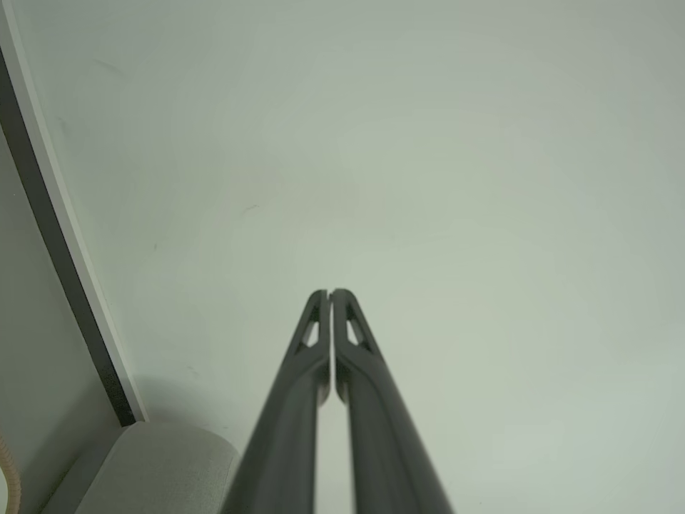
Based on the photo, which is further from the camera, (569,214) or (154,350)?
(154,350)

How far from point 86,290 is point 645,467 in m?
1.412

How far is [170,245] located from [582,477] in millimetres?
1183

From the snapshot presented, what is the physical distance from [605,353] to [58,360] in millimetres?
1088

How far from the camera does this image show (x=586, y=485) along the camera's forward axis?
938 mm

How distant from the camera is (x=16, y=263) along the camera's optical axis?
0.518 metres

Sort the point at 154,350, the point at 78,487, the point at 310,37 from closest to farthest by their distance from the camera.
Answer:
1. the point at 310,37
2. the point at 78,487
3. the point at 154,350

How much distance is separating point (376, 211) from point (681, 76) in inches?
18.75

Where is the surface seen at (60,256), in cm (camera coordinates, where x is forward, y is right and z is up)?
(58.8, -50.9, 0.2)

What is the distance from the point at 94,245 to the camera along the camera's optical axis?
588mm

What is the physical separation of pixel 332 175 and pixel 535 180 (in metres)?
0.321

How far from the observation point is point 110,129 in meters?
0.505

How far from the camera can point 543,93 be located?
1.681 ft

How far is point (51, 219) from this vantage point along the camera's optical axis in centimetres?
55.5

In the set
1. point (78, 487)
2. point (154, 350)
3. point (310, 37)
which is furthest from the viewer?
point (154, 350)

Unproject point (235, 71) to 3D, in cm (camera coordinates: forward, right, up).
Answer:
(48.0, -14.8, 25.8)

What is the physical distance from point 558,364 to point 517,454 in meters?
0.306

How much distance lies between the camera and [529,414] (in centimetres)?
80.4

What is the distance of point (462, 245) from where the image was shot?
2.009 ft

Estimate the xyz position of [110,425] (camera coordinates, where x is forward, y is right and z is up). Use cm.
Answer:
(74.3, -53.6, -39.1)

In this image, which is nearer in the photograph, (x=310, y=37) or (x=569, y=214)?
(x=310, y=37)

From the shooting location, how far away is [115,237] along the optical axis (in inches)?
22.95

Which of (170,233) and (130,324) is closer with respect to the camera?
(170,233)
